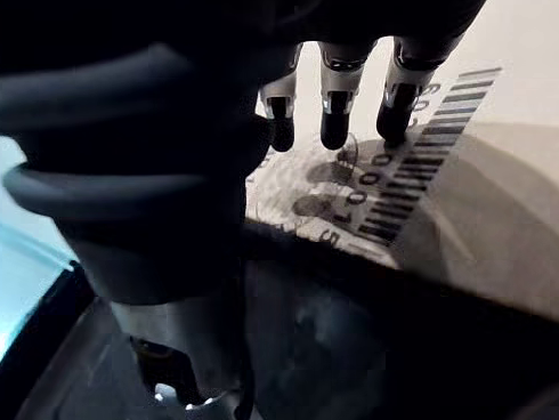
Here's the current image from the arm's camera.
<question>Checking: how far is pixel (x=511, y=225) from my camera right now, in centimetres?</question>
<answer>7.7</answer>
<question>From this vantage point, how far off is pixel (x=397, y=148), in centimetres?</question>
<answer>12.0</answer>
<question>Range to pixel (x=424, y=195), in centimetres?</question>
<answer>9.8</answer>
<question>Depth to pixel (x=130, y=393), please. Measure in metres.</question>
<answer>0.154</answer>
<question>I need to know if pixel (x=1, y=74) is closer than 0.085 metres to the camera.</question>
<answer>yes</answer>
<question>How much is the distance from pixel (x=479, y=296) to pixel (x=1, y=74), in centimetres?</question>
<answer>9.2</answer>
